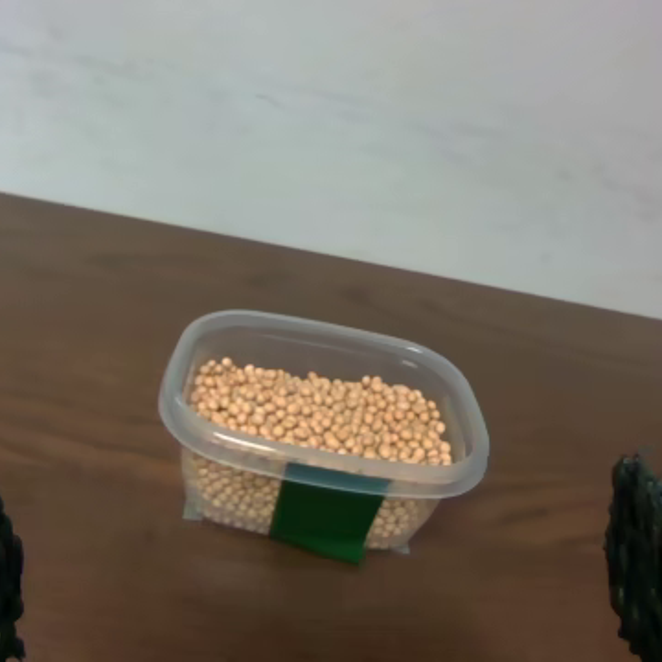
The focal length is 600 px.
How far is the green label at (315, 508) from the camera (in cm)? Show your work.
Physical size ≈ 4.3 cm
Opposite edges: (279, 499), (370, 522)
Apparent size = √((370 - 279)² + (522 - 499)²) = 94 px
Depth = focal length × physical size / apparent size = 600 × 4.3 / 94 = 27.4 cm
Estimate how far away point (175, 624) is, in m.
0.254
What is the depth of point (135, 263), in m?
0.528
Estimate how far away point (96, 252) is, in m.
0.531
